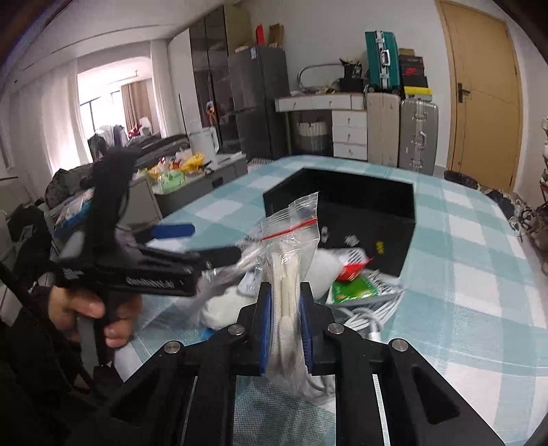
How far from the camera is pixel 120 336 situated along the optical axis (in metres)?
0.143

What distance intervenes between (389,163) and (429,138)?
47.1 cm

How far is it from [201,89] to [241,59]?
963mm

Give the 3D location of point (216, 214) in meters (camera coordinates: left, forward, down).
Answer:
(0.128, 0.383, -0.044)

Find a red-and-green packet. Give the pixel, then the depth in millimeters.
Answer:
(356, 285), 171 millimeters

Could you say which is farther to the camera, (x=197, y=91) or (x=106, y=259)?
(x=197, y=91)

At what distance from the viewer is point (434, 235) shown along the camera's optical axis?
0.885 ft

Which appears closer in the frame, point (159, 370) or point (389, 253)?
point (159, 370)

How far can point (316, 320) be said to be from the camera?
85mm

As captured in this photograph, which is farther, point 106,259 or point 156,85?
point 156,85

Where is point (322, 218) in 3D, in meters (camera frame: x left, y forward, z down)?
(-0.041, 0.226, -0.021)

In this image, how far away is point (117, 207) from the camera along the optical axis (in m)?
0.110

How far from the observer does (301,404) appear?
0.397ft

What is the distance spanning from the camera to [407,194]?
246 millimetres

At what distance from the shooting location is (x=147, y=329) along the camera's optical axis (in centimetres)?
17.9

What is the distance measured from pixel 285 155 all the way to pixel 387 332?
8.156 ft

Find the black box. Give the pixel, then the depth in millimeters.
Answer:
(363, 213), 198 millimeters

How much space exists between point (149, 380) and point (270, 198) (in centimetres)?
23.4

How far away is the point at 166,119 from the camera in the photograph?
2711mm
